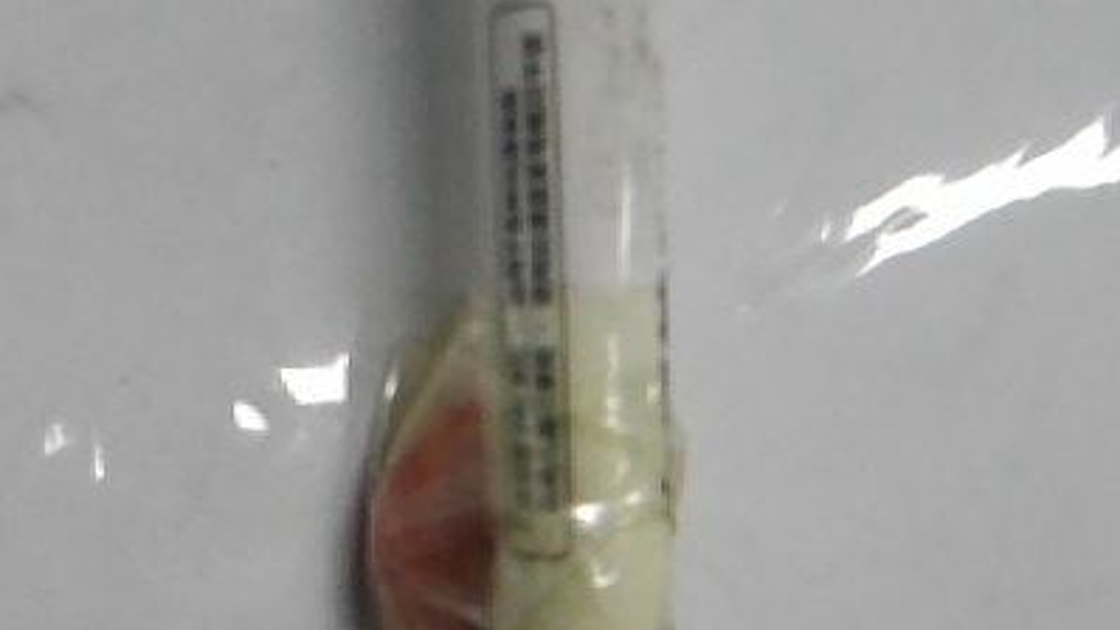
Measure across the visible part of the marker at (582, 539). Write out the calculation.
True size ~ 1.5 cm
Endpoints: (500, 541), (672, 537)
Size in the image = sqrt((672 - 500)**2 + (541 - 537)**2) = 172 px
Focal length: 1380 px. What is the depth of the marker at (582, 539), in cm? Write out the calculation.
Depth = focal length * true size / size in the image = 1380 * 1.5 / 172 = 12.0 cm
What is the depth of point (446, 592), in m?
0.122
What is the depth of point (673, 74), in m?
0.135
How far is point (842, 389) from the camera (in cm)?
14.7
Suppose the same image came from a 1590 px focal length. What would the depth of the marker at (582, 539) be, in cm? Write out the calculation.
Depth = focal length * true size / size in the image = 1590 * 1.5 / 172 = 13.9 cm
